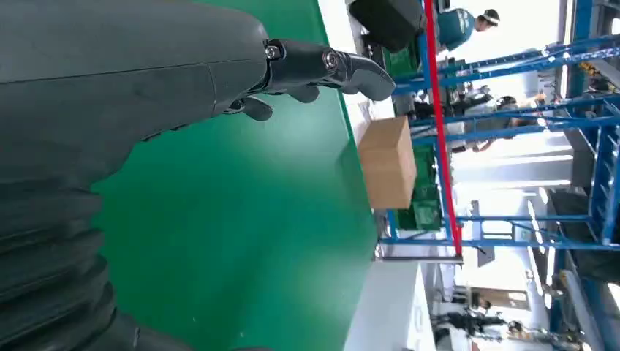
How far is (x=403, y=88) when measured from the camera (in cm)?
252.1

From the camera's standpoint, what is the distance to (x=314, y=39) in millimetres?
716
